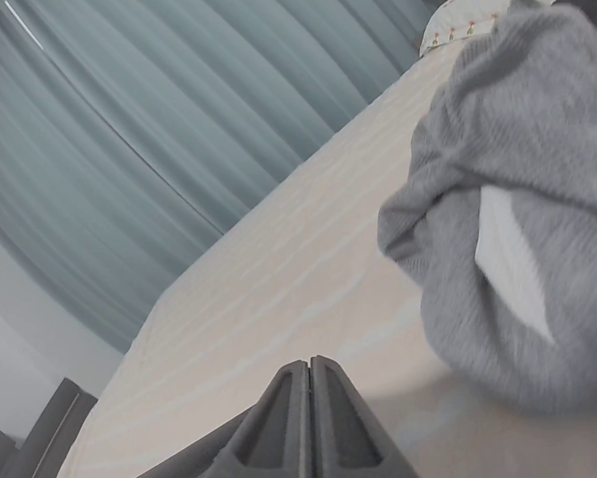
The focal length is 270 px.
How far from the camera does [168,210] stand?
1384 mm

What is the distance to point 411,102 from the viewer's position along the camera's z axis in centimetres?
51.2

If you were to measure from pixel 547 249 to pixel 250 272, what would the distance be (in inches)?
18.56

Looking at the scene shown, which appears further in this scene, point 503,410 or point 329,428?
point 503,410

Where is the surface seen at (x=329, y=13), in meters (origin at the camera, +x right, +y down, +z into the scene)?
(0.136, -0.979, 0.963)

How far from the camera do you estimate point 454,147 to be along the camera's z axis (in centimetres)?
14.3

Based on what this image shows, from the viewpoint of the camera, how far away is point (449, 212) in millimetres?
159

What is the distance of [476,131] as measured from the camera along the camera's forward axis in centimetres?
12.0

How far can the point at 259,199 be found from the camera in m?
1.344

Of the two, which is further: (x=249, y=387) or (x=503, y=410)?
(x=249, y=387)

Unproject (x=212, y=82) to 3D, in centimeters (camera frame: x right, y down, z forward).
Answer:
(-39.3, -70.5, 109.4)

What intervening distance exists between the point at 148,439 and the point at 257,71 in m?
1.282

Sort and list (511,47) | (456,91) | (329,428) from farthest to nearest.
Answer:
(456,91)
(511,47)
(329,428)

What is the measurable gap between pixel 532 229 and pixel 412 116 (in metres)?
0.441

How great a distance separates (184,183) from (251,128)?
1.465ft

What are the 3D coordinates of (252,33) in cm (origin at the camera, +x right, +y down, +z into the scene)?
(-20.4, -89.7, 100.1)

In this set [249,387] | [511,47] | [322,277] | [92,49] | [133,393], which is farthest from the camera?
[92,49]

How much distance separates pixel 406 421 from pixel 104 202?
1721mm

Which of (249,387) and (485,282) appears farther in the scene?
(249,387)

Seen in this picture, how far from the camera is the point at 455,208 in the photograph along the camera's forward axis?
157 mm

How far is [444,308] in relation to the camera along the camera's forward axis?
13.4 centimetres

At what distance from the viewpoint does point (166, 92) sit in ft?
3.629

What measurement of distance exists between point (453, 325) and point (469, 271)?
0.097 feet
